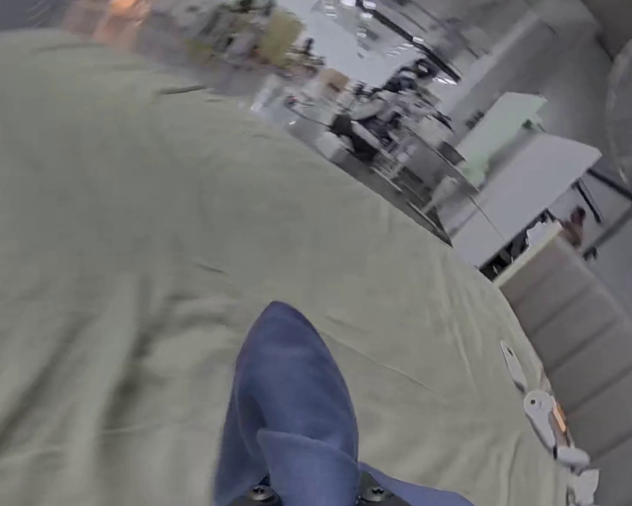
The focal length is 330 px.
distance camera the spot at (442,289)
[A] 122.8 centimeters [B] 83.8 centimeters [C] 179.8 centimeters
[B]
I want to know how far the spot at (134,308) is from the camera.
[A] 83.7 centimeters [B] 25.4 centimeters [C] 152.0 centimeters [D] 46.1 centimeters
[B]
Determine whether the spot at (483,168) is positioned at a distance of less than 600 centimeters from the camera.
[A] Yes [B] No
[A]
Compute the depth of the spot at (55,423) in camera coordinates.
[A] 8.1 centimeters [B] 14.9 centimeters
[B]
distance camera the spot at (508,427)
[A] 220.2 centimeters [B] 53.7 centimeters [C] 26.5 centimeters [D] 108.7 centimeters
[B]
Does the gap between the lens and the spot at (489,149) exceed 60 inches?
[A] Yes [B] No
[A]
